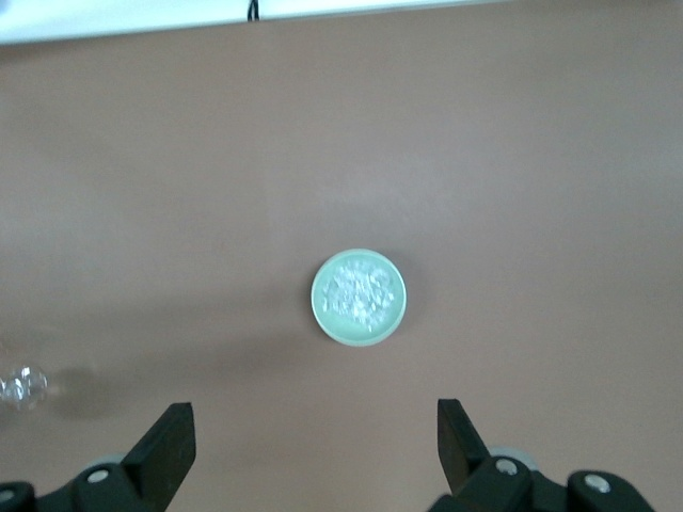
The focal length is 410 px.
[request] How far is the surface at x=287, y=380 to the surface at x=228, y=474? A rough figure will do. Tell me briefly.
[reply] 18 centimeters or so.
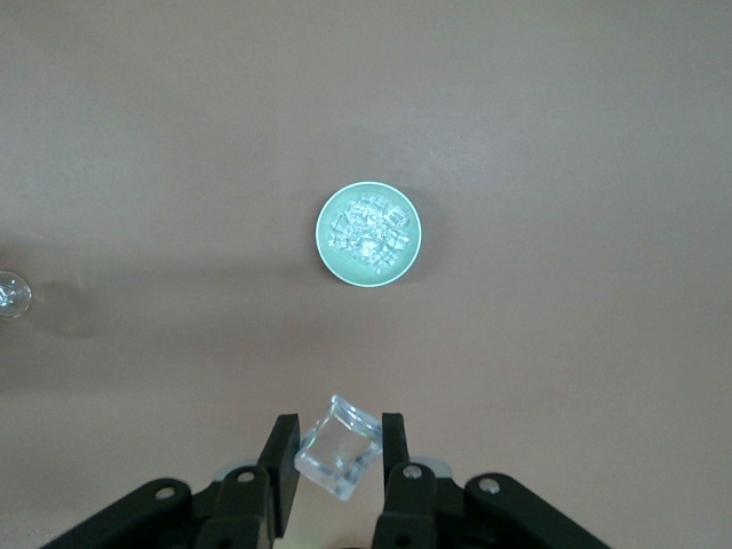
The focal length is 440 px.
[request] How far is the surface at x=402, y=217 to the surface at x=476, y=109? A rough figure will do. Tell me briefly.
[reply] 17 centimeters or so.
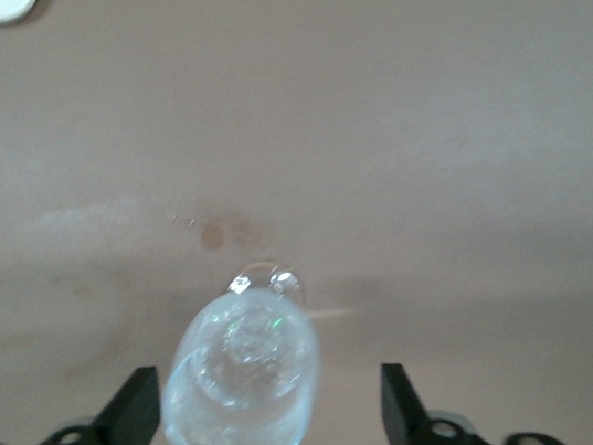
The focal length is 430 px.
[request] How far is the surface at x=447, y=210 to the surface at x=414, y=98? A rough figure will do. Tell me briefly.
[reply] 10 centimeters or so.
